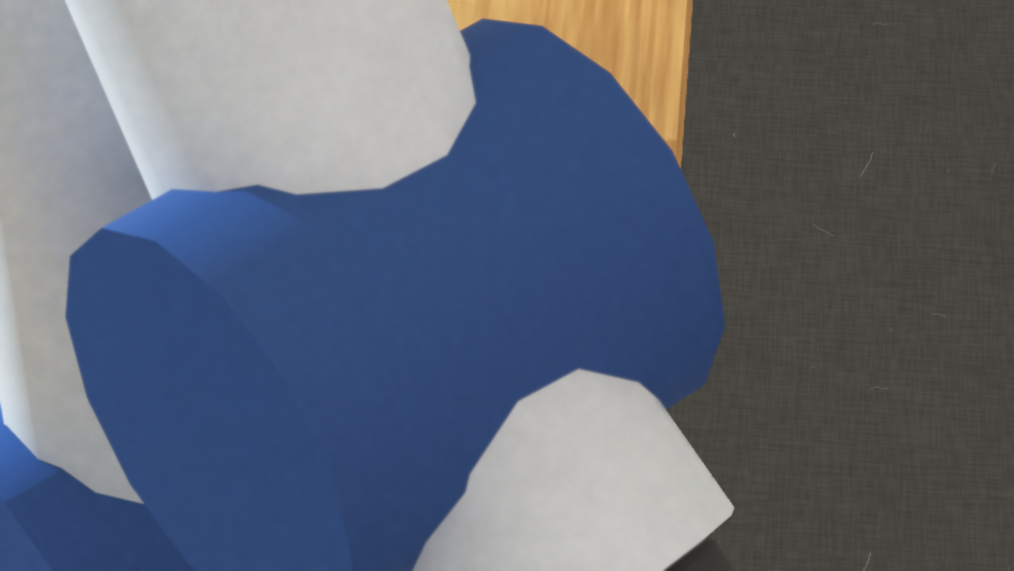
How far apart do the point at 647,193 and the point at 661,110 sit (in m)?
0.525

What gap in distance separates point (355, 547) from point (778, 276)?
1711 mm

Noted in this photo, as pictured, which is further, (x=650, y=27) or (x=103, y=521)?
(x=650, y=27)

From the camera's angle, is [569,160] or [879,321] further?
[879,321]

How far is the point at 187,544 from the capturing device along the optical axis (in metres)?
0.671

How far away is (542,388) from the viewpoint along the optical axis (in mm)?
633

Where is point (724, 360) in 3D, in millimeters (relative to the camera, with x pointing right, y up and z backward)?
(149, -51, -2248)

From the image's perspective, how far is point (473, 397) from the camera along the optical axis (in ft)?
2.039

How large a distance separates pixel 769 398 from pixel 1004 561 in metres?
0.205

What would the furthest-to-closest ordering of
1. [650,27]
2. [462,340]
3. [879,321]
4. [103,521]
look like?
1. [879,321]
2. [650,27]
3. [103,521]
4. [462,340]

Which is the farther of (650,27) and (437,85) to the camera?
(650,27)

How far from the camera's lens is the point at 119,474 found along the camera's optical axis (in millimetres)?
775

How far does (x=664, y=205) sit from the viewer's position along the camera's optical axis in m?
0.646

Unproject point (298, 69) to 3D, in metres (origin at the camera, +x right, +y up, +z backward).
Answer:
(-0.039, 0.041, -0.623)

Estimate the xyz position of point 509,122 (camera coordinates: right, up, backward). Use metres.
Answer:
(0.000, 0.032, -0.641)

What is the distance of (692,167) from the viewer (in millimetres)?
2394

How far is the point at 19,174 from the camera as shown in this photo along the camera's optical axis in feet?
2.361

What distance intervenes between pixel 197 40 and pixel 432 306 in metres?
0.067

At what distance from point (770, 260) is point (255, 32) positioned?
171.7cm

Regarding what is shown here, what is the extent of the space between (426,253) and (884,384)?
1635mm

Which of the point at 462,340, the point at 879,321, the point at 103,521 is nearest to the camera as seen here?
the point at 462,340

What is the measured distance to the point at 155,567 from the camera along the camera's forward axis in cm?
78.1

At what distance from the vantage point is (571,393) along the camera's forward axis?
0.636 m
